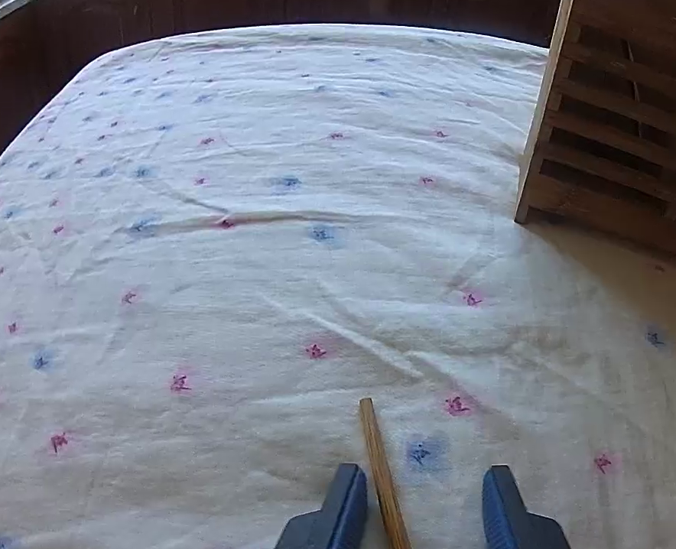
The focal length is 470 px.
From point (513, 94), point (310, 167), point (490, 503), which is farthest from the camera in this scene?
point (513, 94)

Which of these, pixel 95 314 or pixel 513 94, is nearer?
pixel 95 314

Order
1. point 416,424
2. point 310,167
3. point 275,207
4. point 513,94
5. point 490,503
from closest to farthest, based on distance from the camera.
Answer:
point 490,503
point 416,424
point 275,207
point 310,167
point 513,94

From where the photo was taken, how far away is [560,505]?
0.364 ft

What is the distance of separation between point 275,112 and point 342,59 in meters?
0.101

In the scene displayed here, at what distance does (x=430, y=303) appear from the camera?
16.4cm

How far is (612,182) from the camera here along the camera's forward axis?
178 mm

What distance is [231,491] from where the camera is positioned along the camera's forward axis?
117 millimetres

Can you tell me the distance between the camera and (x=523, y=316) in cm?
16.1

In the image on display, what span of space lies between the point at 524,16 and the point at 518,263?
114.2cm

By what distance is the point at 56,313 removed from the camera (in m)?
0.164

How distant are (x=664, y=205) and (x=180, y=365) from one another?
204 millimetres

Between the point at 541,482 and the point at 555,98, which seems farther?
the point at 555,98

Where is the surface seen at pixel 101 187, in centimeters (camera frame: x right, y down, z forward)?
(-12.5, -5.0, 22.5)

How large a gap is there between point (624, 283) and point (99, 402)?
0.208m

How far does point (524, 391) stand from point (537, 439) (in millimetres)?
17

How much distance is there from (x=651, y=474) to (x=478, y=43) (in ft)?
1.237

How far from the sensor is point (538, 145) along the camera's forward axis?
0.177 m

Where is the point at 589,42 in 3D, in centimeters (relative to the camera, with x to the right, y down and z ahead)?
(8.5, -9.0, 14.0)

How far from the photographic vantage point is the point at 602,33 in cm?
13.5

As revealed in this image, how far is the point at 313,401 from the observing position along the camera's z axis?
13.7cm

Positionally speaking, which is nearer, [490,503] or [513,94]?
[490,503]

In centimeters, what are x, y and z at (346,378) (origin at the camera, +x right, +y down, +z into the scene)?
(0.2, 3.2, 14.3)
